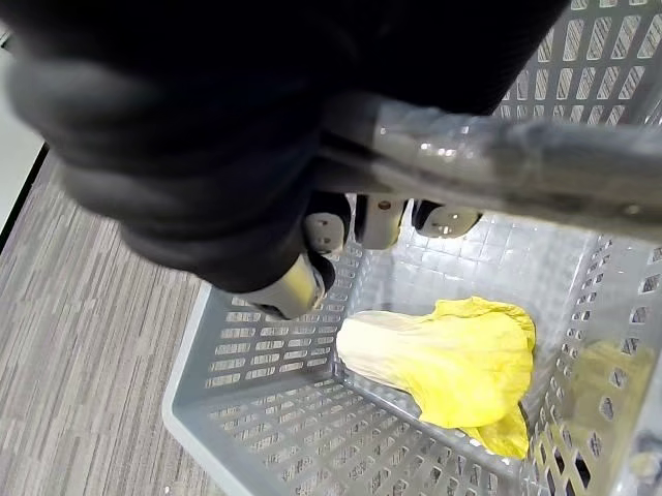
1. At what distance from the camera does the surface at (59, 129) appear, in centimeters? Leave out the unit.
4.4
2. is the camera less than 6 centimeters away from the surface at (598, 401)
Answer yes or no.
No
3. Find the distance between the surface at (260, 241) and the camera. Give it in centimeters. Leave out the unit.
6.7
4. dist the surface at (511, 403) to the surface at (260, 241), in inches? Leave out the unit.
10.5
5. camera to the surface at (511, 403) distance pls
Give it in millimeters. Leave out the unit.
244
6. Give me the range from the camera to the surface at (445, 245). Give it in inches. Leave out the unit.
12.3
